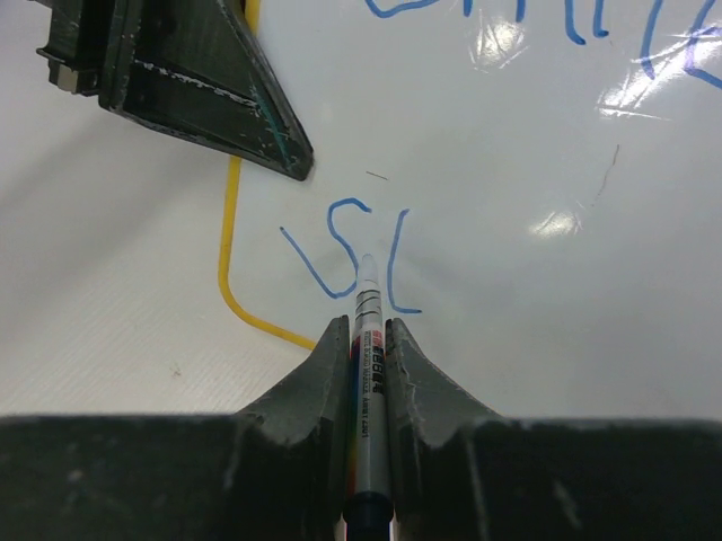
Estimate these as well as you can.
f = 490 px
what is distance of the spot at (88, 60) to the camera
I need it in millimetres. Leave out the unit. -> 187
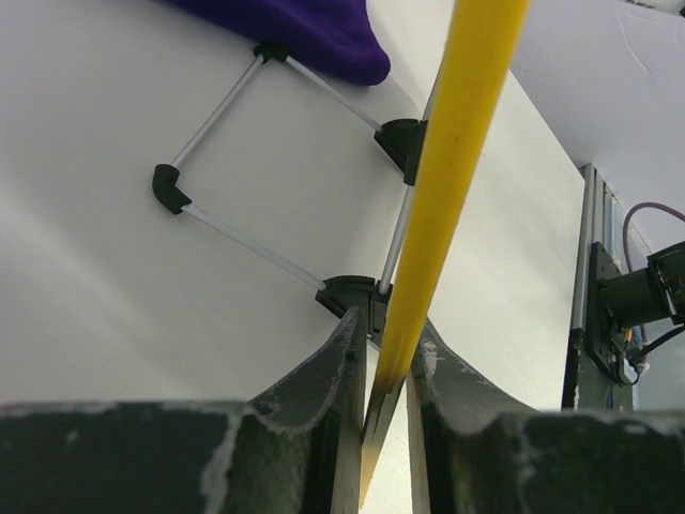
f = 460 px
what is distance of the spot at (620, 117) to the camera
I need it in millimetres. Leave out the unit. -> 679
